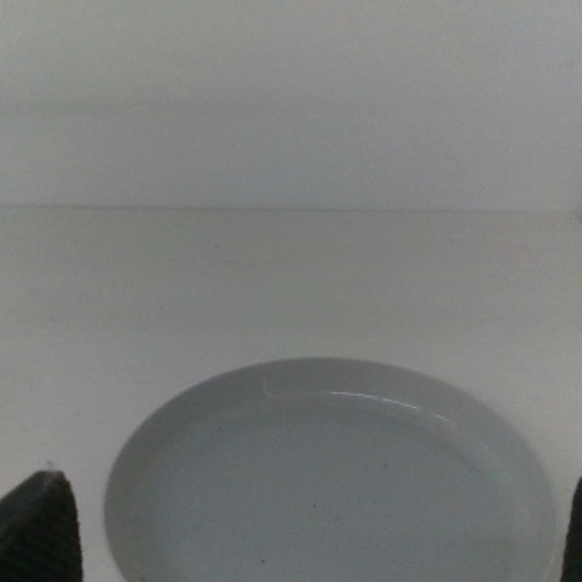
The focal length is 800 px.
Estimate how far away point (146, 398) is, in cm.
42.1
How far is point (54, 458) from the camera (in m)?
0.378
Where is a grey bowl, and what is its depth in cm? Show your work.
Pixel: (330, 497)
Edges: (105, 498), (554, 498)
Size in pixels = 554 - 105 = 449 px
True size: about 18.7 cm
Distance = focal length * true size / size in pixels = 800 * 18.7 / 449 = 33.3 cm
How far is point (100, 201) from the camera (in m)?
0.641
